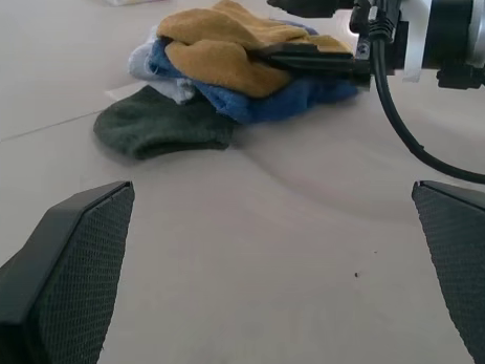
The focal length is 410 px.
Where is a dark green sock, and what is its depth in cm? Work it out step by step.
Location: (146, 125)
Endpoints: (93, 129), (217, 113)
Span in pixels = √((217 − 93)² + (129 − 113)²) = 125 px
Actual span ≈ 9.1 cm
Depth = focal length × actual span ÷ span in pixels = 410 × 9.1 ÷ 125 = 29.8 cm
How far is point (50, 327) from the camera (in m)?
0.061
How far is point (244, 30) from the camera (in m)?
0.316
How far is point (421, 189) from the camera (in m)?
0.101
